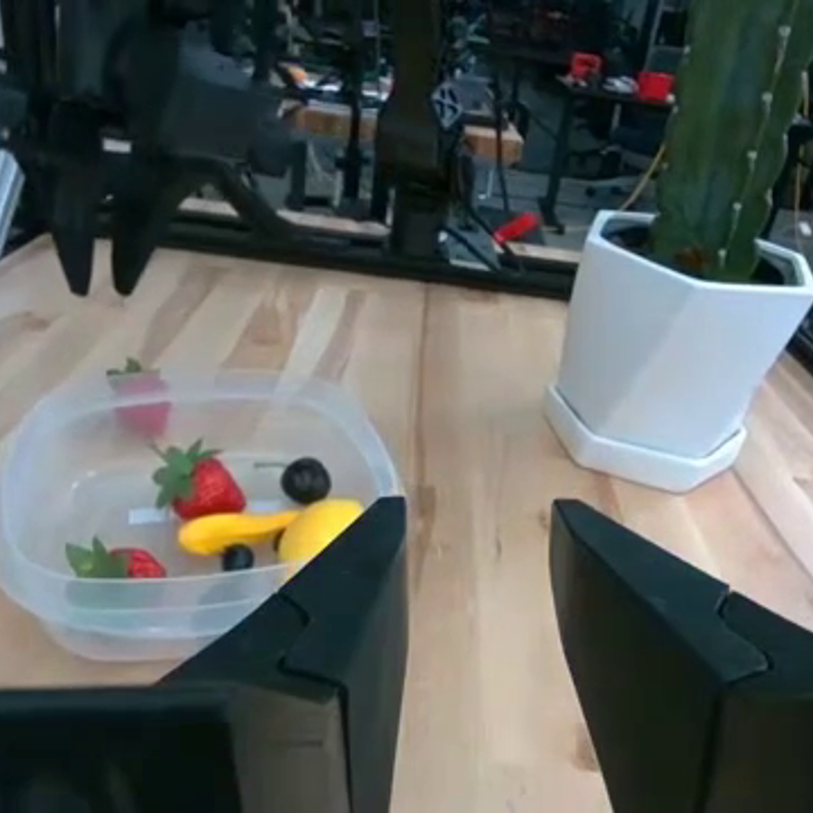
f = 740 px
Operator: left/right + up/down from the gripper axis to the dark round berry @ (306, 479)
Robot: Left: 7.2 centimetres and down: 11.3 centimetres.
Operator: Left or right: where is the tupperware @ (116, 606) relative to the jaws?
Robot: Left.
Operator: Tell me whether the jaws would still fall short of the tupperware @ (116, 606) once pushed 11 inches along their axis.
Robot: No.
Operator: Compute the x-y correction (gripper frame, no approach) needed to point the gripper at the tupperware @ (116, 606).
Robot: Left: 12.0 centimetres and down: 10.1 centimetres.
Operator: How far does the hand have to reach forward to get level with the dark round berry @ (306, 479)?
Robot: 24.4 centimetres.
